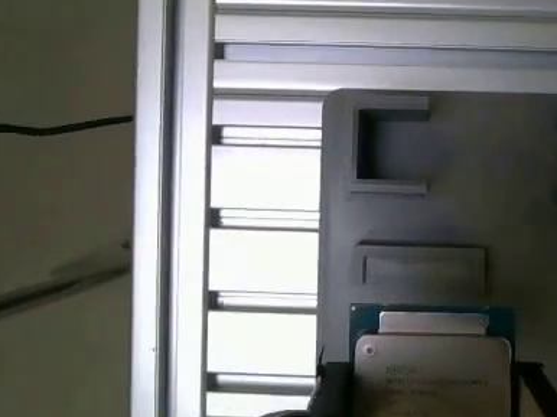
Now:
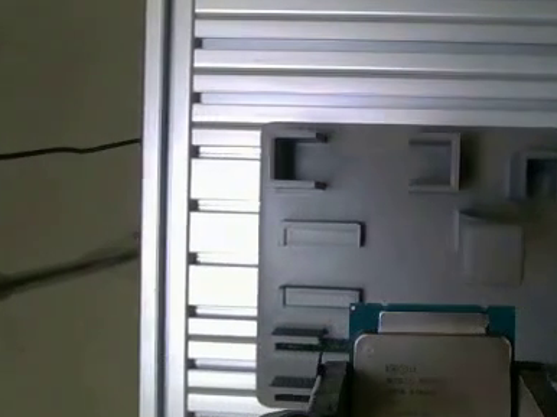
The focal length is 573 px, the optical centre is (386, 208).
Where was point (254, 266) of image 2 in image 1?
[311, 311]
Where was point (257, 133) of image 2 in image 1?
[318, 106]
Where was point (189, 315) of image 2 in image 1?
[208, 388]
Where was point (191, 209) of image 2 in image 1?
[210, 222]
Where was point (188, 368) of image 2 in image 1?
out of view
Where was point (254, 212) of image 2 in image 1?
[311, 229]
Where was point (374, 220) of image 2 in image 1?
[502, 242]
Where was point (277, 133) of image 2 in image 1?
[363, 101]
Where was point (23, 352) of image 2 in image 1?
out of view
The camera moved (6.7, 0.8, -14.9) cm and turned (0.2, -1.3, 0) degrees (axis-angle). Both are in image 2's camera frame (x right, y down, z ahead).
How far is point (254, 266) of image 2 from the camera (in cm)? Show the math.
Match in image 1: (311, 311)
Lens distortion: small
With the camera's turn undone = (311, 311) rotated by (-0.2, 1.3, 0) degrees = (324, 313)
Parallax in x = 324 - 254 = 70 px
Pixels from centre = 324 - 386 = -62 px
Depth = (focal length * move right - pixels from centre * move ahead) / parallax = (573 * 6.7 - (-62) * (-14.9)) / 70 = (3839.1 - 923.8) / 70 = 2915.3 / 70 = 41.6 cm
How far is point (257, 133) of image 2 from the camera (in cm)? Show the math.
Match in image 1: (318, 106)
Lens distortion: small
With the camera's turn undone = (318, 106) rotated by (-0.2, 1.3, 0) degrees = (331, 108)
Parallax in x = 331 - 257 = 74 px
Pixels from centre = 331 - 386 = -55 px
Depth = (focal length * move right - pixels from centre * move ahead) / parallax = (573 * 6.7 - (-55) * (-14.9)) / 74 = (3839.1 - 819.5) / 74 = 3019.6 / 74 = 40.8 cm
